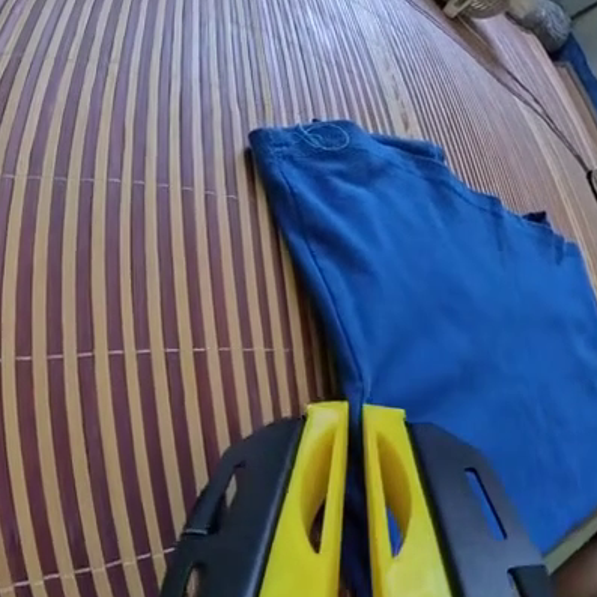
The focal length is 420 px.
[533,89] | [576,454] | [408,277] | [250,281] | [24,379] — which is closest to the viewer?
[24,379]

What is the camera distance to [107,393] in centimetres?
18.6

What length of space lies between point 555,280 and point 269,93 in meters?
0.454

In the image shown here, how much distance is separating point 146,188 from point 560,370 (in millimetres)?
492

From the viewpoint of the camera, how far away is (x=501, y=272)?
436 mm

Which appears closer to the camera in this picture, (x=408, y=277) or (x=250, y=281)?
(x=250, y=281)

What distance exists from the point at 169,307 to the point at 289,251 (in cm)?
9.1

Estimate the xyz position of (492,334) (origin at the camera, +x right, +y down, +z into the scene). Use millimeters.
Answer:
(184, 28, 378)

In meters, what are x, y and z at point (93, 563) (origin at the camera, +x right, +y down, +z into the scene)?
(-0.096, 0.110, 0.151)

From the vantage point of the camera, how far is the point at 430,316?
31.6 centimetres

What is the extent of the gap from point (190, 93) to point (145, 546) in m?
0.274

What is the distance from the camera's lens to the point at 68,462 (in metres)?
0.164

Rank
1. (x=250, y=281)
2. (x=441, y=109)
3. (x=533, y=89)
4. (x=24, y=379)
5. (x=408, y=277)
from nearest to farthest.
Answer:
(x=24, y=379) < (x=250, y=281) < (x=408, y=277) < (x=441, y=109) < (x=533, y=89)

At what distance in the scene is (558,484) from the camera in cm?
37.7

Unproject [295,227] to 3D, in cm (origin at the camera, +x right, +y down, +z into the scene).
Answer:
(-0.2, -4.5, 27.2)

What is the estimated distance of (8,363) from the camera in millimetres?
166

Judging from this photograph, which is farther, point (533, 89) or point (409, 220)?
point (533, 89)

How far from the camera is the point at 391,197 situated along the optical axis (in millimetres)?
332

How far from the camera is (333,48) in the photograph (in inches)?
16.17

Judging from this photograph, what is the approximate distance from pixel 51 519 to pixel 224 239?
0.173m

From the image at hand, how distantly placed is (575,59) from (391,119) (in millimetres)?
2188

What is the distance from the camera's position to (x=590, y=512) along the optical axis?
0.390 metres

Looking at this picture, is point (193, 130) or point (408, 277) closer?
point (193, 130)
